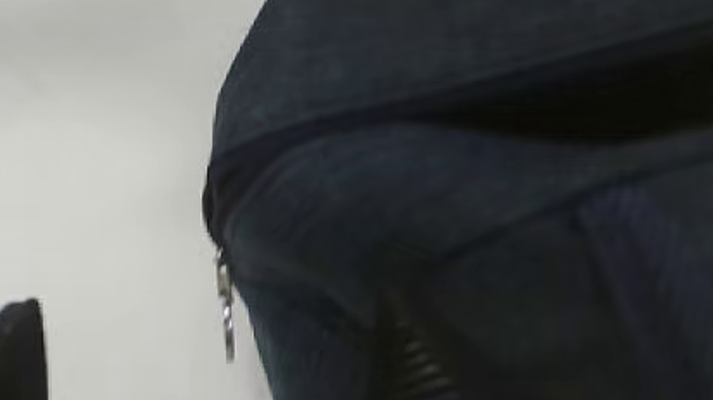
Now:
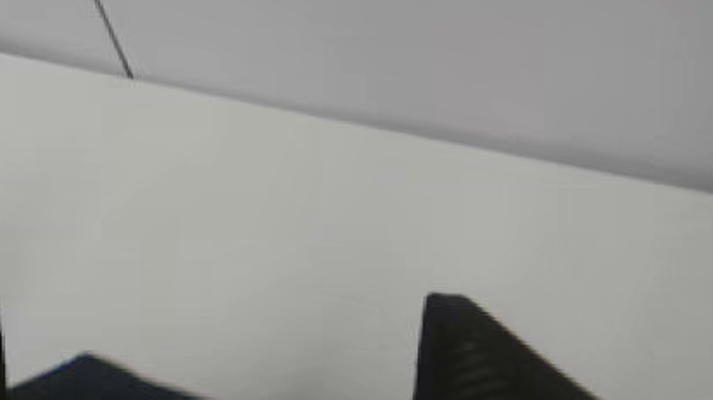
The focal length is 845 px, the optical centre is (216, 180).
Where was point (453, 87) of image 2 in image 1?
out of view
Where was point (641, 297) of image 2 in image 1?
out of view
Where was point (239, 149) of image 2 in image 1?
out of view
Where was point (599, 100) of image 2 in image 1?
out of view
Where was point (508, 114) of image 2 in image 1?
out of view
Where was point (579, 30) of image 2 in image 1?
out of view
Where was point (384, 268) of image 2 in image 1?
out of view
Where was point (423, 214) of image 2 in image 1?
out of view
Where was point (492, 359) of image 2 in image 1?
on the gripper
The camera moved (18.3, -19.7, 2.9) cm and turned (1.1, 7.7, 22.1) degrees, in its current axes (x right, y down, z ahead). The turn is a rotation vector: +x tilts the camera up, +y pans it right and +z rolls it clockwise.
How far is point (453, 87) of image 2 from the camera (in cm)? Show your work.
In image 1: out of view, so can't triangulate
Depth: about 44.8 cm
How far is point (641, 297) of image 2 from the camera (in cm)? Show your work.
In image 1: out of view, so can't triangulate
Depth: about 37.6 cm
